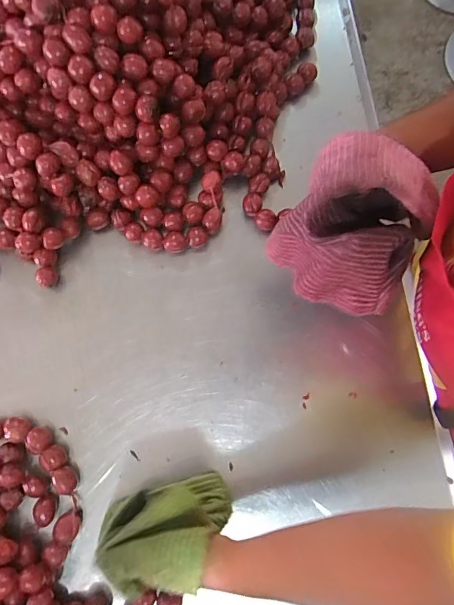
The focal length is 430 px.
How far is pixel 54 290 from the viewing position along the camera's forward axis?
0.719 m

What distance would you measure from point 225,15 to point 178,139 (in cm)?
25.7

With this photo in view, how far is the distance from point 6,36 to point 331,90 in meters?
0.551

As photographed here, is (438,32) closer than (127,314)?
No

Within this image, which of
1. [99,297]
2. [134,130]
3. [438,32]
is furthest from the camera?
[438,32]

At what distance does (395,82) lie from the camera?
1783 mm

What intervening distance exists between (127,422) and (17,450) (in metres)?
0.167

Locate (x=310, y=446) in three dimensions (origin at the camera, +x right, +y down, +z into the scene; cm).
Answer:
(15.6, 26.9, 80.0)

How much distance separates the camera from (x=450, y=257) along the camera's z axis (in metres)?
0.425

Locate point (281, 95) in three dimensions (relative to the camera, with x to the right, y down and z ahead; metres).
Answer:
(0.097, -0.368, 0.763)

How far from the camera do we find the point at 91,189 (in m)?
0.680

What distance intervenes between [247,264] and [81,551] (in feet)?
1.686

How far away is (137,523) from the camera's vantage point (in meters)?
0.520

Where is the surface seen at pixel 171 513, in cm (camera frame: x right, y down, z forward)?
(-7.0, 26.5, 53.7)

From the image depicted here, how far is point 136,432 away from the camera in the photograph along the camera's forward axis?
68.1 cm

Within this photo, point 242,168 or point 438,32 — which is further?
point 438,32

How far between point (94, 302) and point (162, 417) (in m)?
0.219

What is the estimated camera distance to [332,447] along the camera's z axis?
0.800 metres

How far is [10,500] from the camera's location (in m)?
0.629

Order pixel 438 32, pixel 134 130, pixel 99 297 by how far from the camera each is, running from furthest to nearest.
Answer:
pixel 438 32, pixel 99 297, pixel 134 130

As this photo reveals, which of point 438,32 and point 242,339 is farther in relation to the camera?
point 438,32

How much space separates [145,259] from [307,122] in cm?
38.6

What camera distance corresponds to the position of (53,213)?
72.9 centimetres
